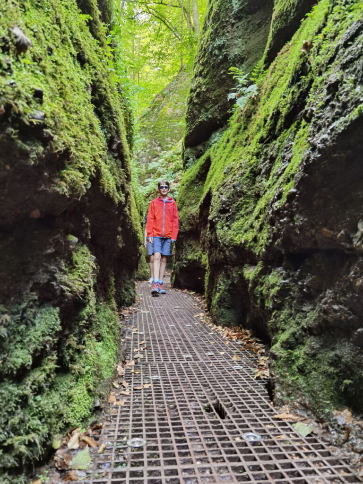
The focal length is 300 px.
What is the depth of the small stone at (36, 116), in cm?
169.1
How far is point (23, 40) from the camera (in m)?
1.68
